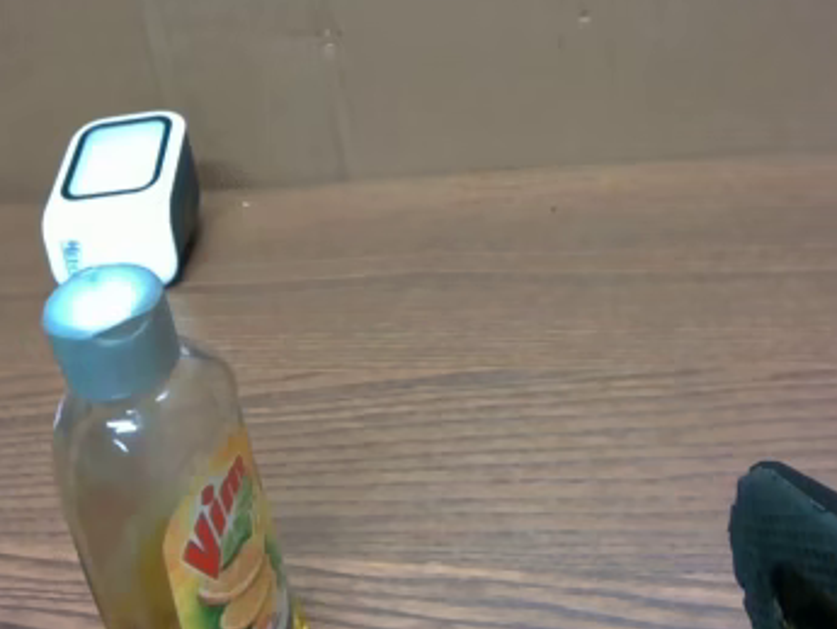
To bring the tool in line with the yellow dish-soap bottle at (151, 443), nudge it left.
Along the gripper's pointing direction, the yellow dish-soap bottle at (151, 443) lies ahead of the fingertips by 0.094 meters.
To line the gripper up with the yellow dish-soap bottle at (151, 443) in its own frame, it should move 0.056 meters left and 0.074 meters down.
